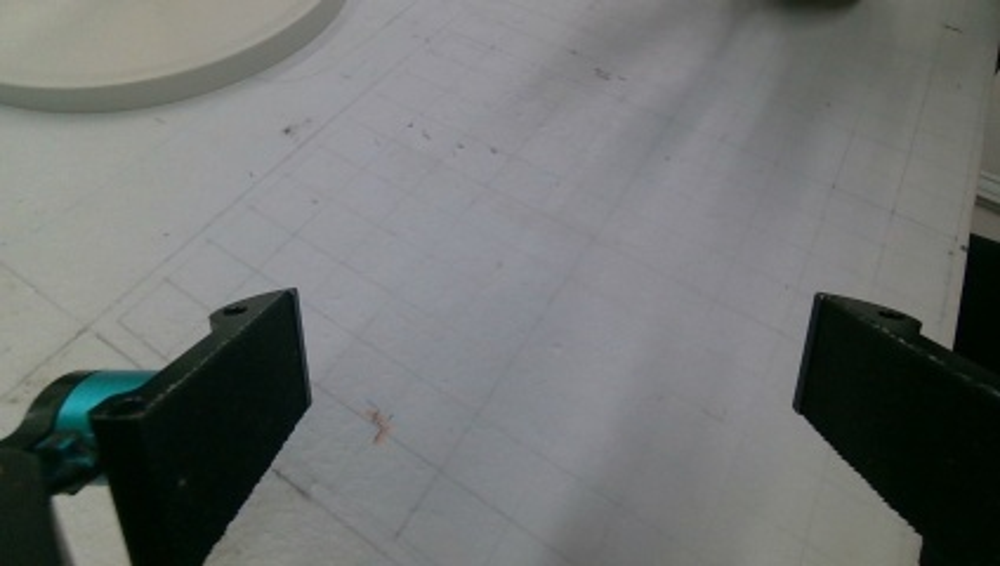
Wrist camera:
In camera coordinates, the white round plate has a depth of 0.225 m.
